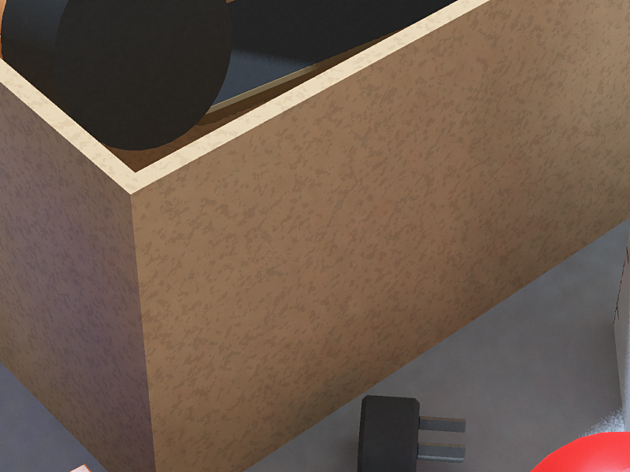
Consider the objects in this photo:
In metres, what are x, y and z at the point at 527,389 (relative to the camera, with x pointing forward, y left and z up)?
(0.713, -0.086, -0.063)

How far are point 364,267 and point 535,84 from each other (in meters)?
0.096

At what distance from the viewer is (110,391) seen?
2.096 ft

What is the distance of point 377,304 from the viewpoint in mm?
682

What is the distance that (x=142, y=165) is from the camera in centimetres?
80.7

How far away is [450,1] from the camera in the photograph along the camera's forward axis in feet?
2.488

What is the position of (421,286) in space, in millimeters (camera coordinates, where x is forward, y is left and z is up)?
(697, -42, -20)

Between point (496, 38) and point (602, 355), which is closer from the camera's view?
point (496, 38)

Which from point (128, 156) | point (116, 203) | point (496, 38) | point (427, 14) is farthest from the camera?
point (128, 156)

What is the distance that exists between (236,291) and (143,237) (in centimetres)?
6.1

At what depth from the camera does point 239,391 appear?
0.649 meters

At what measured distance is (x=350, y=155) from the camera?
61.4cm

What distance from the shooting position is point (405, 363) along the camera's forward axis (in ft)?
2.370

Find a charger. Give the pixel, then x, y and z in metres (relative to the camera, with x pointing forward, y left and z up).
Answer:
(399, 436), at (0.659, -0.032, -0.075)

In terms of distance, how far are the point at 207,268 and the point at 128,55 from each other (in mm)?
92

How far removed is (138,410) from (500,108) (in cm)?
17.7

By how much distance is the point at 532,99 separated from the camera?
0.676 metres

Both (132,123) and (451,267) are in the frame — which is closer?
(132,123)
